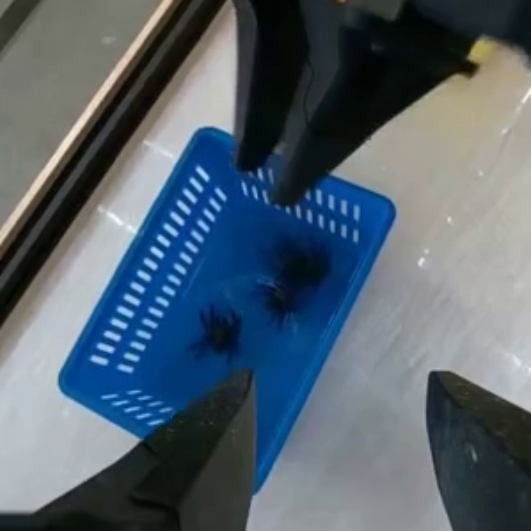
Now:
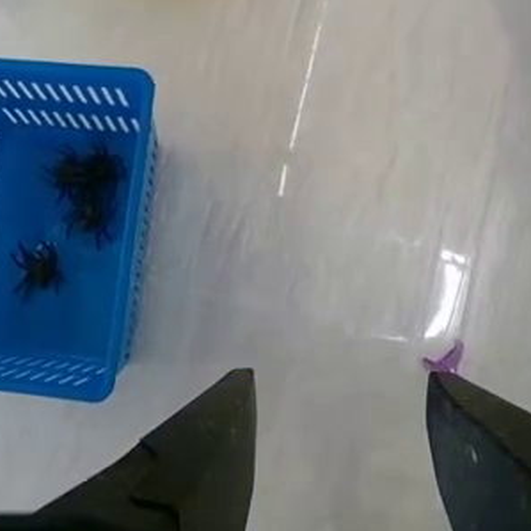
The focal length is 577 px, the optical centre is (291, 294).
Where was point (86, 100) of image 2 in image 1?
[321, 202]
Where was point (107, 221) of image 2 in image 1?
[296, 312]
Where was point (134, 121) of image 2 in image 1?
[355, 232]
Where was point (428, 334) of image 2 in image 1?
out of view
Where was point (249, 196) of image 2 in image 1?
[438, 336]
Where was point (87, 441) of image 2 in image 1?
hidden
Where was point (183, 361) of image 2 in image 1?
[319, 472]
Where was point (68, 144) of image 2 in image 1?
[285, 230]
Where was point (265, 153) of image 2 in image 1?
[467, 301]
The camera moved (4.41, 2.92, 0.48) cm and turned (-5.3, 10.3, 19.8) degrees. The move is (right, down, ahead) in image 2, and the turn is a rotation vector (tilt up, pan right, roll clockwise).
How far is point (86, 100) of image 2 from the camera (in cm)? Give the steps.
Same point in image 1: (321, 202)
Lens distortion: small
Corrected for the turn = (321, 202) rotated by (5.3, -10.3, -19.8) degrees = (175, 159)
Disparity in x = 175 - 86 = 89 px
Pixels from centre = 175 - 291 = -116 px
Depth = (focal length × move right - pixels from centre × move ahead) / disparity = (577 × 4.41 - (-116) × 0.48) / 89 = (2544.57 - (-55.68)) / 89 = 2600.25 / 89 = 29.2 cm
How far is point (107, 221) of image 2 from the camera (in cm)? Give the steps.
Same point in image 1: (296, 312)
Lens distortion: small
Corrected for the turn = (296, 312) rotated by (5.3, -10.3, -19.8) degrees = (190, 275)
Disparity in x = 190 - 107 = 83 px
Pixels from centre = 190 - 291 = -101 px
Depth = (focal length × move right - pixels from centre × move ahead) / disparity = (577 × 4.41 - (-101) × 0.48) / 83 = (2544.57 - (-48.48)) / 83 = 2593.05 / 83 = 31.2 cm
